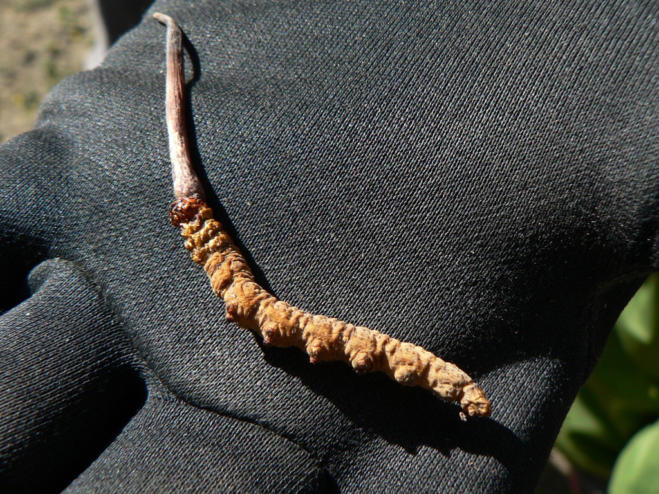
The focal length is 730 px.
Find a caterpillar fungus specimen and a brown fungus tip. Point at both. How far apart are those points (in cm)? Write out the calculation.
Caterpillar fungus specimen: pixel (275, 309), depth ≈ 8.9 cm
Brown fungus tip: pixel (177, 116), depth ≈ 9.6 cm
Offset in the image plane ≈ 2.8 cm
Depth offset = 9.6 − 8.9 = 0.7 cm
Total distance = √(offset in the image plane² + depth offset²) = √(2.8² + 0.7²) = 2.9 cm
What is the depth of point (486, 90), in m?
0.092
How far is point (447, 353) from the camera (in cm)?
9.1
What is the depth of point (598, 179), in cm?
8.6
